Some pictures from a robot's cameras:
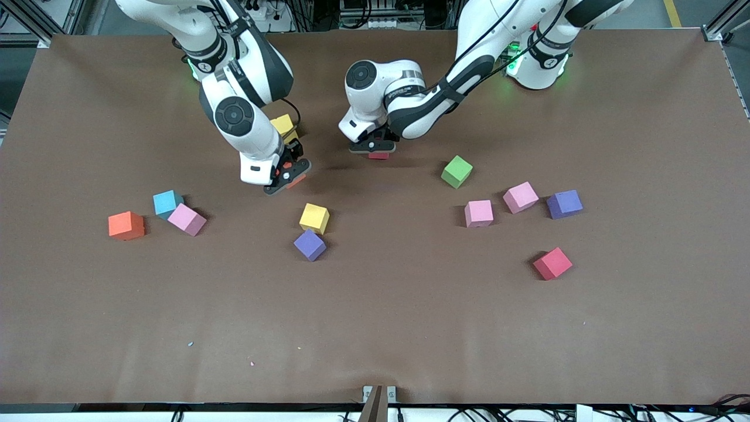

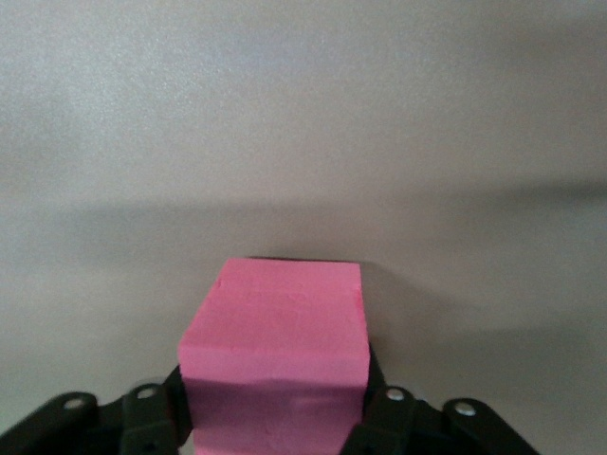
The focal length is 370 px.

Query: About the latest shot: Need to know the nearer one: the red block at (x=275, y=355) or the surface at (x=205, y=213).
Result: The red block at (x=275, y=355).
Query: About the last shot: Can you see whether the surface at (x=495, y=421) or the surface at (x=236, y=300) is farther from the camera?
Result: The surface at (x=236, y=300).
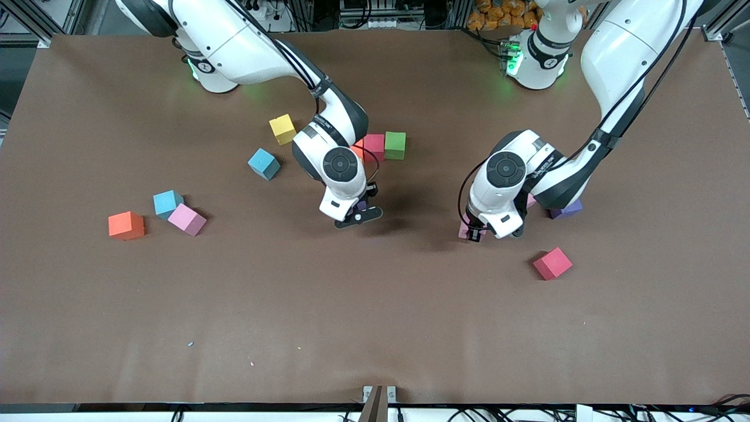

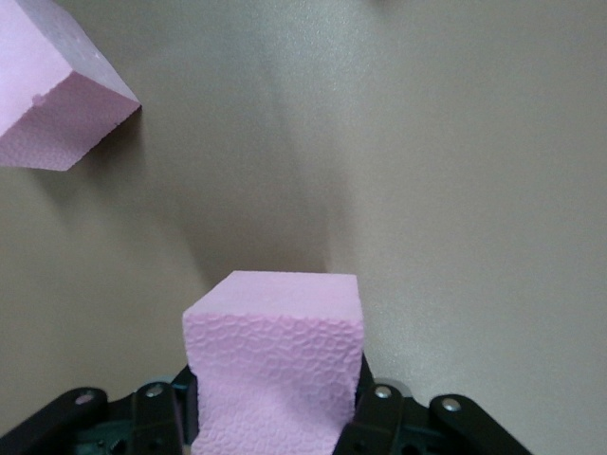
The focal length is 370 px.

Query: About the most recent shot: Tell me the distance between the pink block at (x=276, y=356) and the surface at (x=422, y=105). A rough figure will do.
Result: 15 cm.
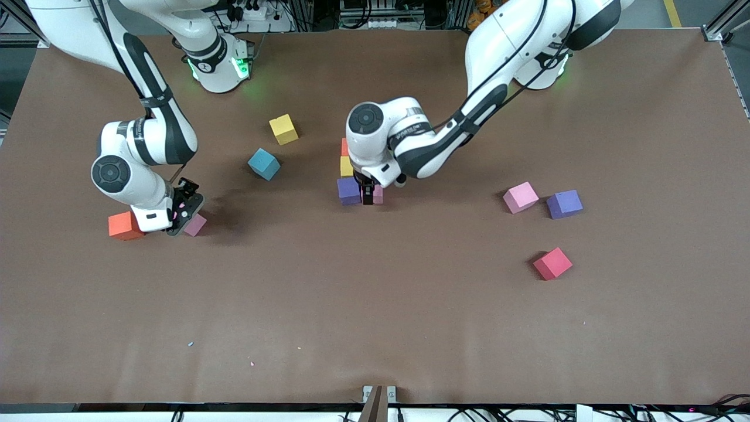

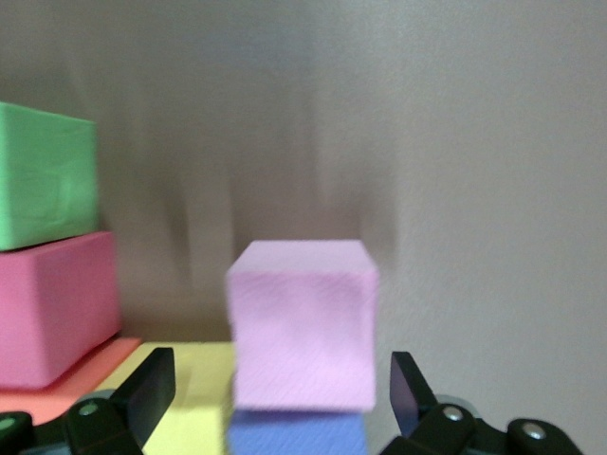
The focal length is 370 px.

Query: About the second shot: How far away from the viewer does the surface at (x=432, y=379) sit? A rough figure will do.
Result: 18 cm.
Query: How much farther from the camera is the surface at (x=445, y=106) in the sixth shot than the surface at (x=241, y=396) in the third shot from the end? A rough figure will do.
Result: 7 cm.
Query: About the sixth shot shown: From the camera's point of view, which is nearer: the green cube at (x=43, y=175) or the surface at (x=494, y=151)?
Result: The green cube at (x=43, y=175).
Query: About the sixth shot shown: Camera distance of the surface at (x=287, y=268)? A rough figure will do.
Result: 14 cm.
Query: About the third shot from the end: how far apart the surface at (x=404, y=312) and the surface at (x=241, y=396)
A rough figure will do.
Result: 12 cm.
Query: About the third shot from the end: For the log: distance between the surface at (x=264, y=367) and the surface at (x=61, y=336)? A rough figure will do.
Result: 17 cm.
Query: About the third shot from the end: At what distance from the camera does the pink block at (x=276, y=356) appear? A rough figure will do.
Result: 12 cm.
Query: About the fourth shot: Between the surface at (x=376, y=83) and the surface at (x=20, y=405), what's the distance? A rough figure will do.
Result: 29 cm.
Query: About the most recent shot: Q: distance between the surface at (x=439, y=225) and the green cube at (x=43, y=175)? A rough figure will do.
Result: 19 cm.
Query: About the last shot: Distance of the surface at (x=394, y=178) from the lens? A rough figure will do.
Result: 19 cm.
